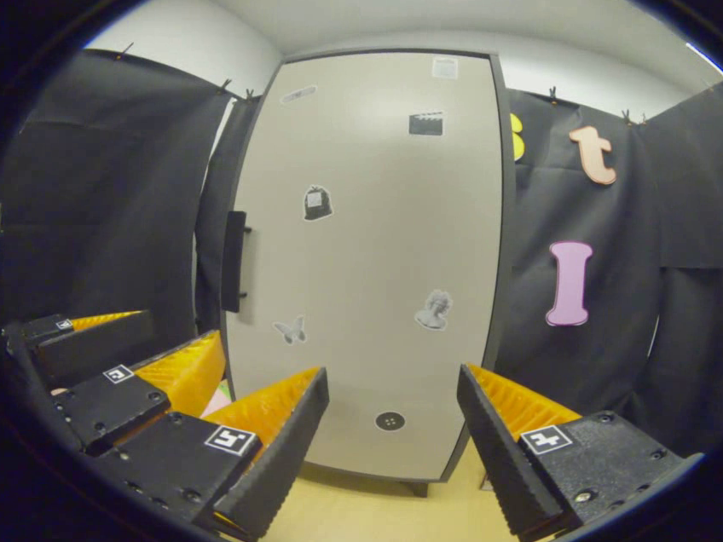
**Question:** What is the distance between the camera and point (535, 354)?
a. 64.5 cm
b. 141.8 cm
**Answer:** a

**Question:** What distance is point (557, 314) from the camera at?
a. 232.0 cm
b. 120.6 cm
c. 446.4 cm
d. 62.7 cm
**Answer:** d

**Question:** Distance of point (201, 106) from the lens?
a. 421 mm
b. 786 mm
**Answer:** b

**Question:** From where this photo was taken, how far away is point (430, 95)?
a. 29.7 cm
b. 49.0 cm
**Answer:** a

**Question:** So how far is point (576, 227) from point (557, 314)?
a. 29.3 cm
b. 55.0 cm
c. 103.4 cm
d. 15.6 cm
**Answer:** a

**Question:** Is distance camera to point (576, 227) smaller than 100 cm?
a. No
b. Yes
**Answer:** b

